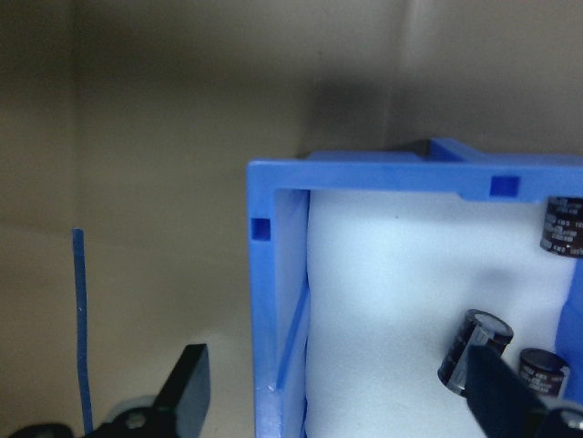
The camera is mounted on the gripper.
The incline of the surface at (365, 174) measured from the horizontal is 6°.
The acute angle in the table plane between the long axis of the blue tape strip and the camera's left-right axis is 85°.
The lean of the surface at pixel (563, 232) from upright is 49°.
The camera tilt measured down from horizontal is 73°.
